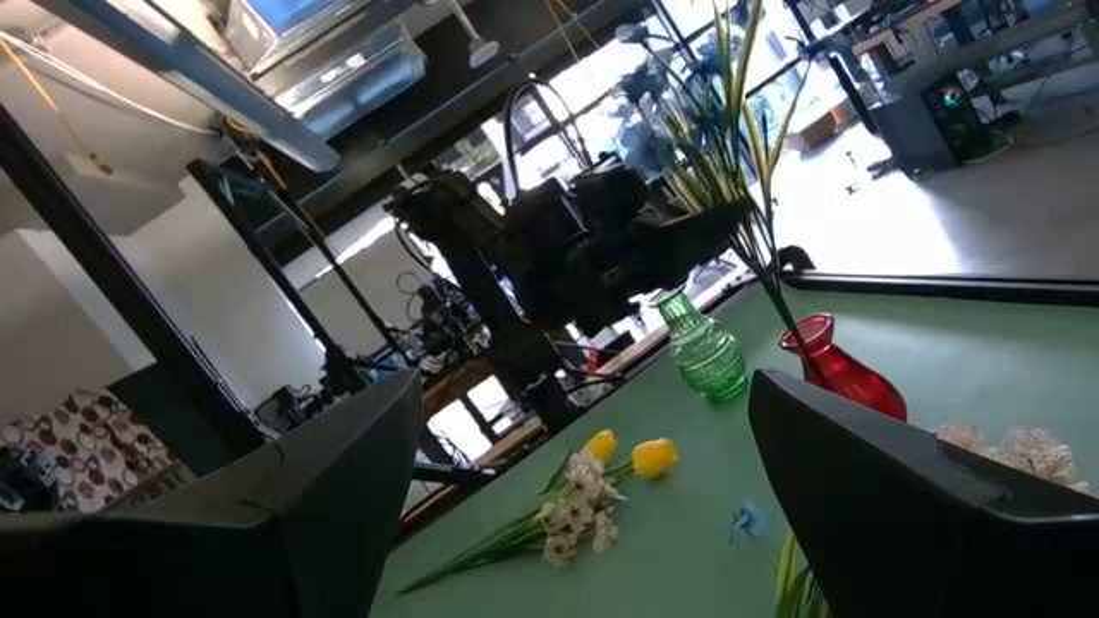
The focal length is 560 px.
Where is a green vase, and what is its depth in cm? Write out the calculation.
Position in the image: (708, 357)
Endpoints: (674, 360), (724, 327)
Span in pixels = √((724 - 674)² + (360 - 327)²) = 60 px
Real span ≈ 6.8 cm
Depth = focal length · real span / span in pixels = 560 · 6.8 / 60 = 63.5 cm
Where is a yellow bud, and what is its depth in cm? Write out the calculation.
Position in the image: (655, 454)
Endpoints: (632, 466), (676, 451)
Span in pixels = √((676 - 632)² + (466 - 451)²) = 46 px
Real span ≈ 4.6 cm
Depth = focal length · real span / span in pixels = 560 · 4.6 / 46 = 56.0 cm
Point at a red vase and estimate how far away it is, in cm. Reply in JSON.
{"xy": [845, 376], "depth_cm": 41.4}
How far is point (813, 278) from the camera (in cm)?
72.5
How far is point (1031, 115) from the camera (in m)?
2.900
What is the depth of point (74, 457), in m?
3.145
